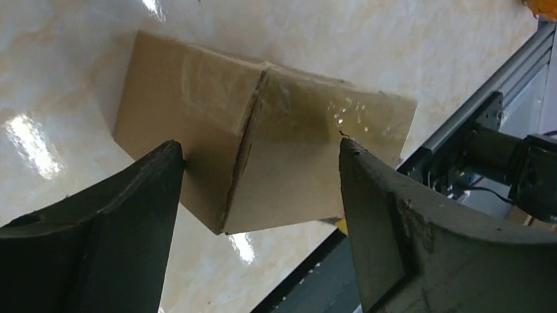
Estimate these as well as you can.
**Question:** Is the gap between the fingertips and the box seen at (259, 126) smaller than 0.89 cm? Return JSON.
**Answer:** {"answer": false}

